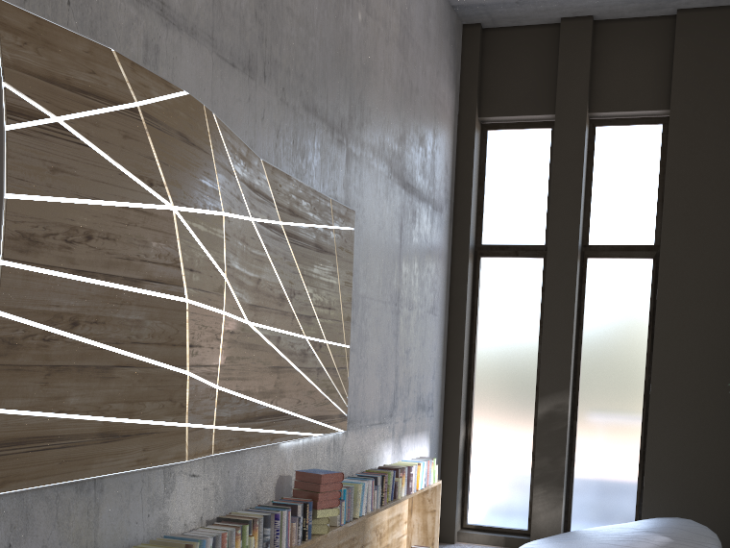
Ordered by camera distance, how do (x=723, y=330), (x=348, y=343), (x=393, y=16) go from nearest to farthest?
(x=348, y=343) → (x=393, y=16) → (x=723, y=330)

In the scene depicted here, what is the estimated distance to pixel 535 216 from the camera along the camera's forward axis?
8.64 meters

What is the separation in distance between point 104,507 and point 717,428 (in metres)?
5.99

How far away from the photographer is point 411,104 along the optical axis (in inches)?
285

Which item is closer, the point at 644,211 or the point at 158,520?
the point at 158,520

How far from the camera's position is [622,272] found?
828 cm

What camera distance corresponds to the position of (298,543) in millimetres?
4423

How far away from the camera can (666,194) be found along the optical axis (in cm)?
792

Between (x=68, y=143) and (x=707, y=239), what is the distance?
6.34 meters

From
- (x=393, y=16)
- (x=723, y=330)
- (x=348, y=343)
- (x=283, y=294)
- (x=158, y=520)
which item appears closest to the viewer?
(x=158, y=520)

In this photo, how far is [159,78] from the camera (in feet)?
11.1

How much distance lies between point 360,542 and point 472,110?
4508 millimetres

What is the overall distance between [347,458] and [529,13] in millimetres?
4784

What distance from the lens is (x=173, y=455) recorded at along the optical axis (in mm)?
3671

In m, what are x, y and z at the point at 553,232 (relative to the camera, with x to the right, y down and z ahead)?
(1.82, -0.40, 8.24)

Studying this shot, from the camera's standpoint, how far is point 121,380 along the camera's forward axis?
10.5 ft

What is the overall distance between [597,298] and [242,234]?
5.08m

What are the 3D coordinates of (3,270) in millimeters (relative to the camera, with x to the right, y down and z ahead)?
(-1097, -2, 2675)

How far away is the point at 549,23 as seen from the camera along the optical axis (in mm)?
8614

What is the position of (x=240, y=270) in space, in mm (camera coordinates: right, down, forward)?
(-592, -9, 4138)

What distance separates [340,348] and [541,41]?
4390 millimetres

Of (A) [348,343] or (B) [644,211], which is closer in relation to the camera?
(A) [348,343]

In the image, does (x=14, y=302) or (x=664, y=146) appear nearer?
(x=14, y=302)
